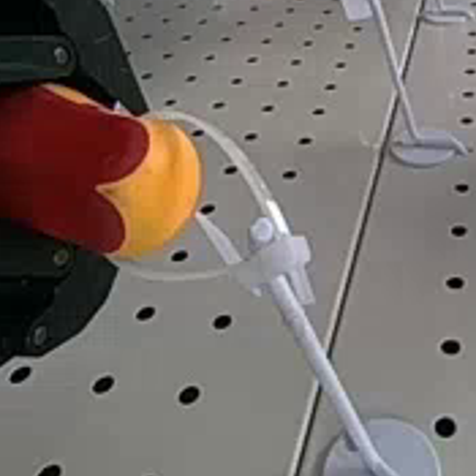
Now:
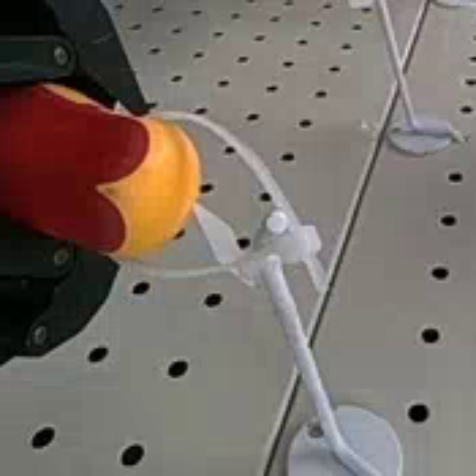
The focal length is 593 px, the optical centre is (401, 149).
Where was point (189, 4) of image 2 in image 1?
[178, 29]
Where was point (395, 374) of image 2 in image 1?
[418, 388]
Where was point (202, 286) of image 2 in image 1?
[210, 308]
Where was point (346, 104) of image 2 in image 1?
[344, 121]
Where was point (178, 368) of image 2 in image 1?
[189, 393]
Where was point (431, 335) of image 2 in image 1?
[451, 347]
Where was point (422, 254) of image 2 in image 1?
[435, 265]
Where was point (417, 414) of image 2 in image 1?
[444, 429]
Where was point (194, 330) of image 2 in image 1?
[204, 354]
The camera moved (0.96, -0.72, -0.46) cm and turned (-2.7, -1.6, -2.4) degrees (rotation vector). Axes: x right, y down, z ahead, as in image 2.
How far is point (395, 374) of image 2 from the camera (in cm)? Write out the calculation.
Match in image 1: (418, 388)
Lens distortion: small
Corrected for the turn = (418, 388) rotated by (2.7, 1.6, 2.4) degrees = (425, 357)
Parallax in x = 425 − 395 = 30 px
Pixels from centre = 425 − 401 = 24 px
Depth = (focal length × move right − pixels from centre × move ahead) ÷ parallax = (593 × 0.96 − 24 × (-0.46)) ÷ 30 = (569.28 − (-11.04)) ÷ 30 = 580.32 ÷ 30 = 19.3 cm
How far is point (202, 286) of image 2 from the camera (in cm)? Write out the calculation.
Match in image 1: (210, 308)
Lens distortion: small
Corrected for the turn = (210, 308) rotated by (2.7, 1.6, 2.4) degrees = (224, 270)
Parallax in x = 224 − 202 = 22 px
Pixels from centre = 224 − 401 = -177 px
Depth = (focal length × move right − pixels from centre × move ahead) ÷ parallax = (593 × 0.96 − (-177) × (-0.46)) ÷ 22 = (569.28 − 81.42) ÷ 22 = 487.86 ÷ 22 = 22.2 cm
